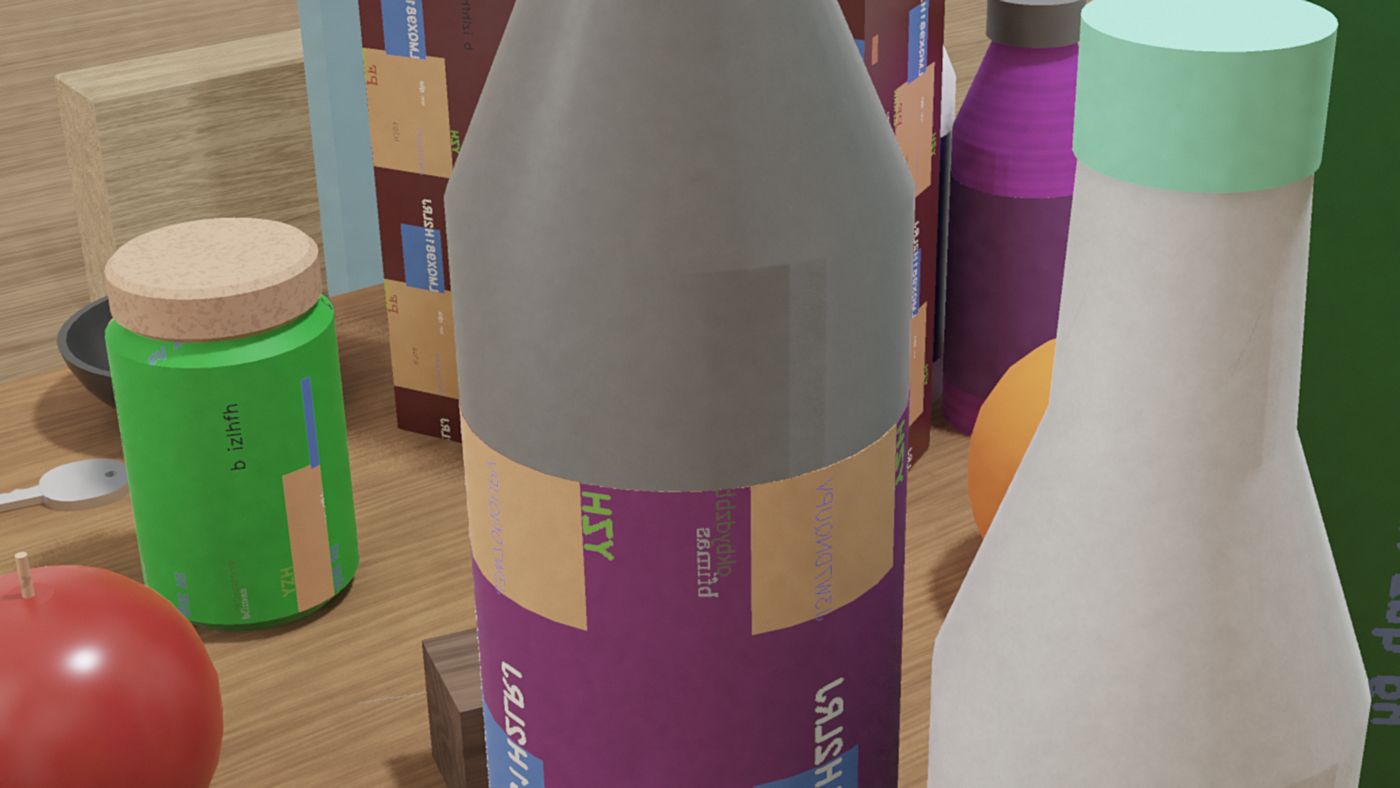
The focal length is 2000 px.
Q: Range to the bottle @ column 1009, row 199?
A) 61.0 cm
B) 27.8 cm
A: A
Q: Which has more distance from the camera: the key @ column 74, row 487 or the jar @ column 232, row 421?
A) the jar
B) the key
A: B
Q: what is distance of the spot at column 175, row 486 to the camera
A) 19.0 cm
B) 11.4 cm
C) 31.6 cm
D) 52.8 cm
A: D
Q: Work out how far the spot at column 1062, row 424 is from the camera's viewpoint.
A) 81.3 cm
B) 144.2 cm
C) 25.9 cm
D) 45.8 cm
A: C
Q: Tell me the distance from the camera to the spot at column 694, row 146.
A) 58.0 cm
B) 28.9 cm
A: B
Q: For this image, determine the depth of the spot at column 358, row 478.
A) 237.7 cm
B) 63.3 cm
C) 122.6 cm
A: B
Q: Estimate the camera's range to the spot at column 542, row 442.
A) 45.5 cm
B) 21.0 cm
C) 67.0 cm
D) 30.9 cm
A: D
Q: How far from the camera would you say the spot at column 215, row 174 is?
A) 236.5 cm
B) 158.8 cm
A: A
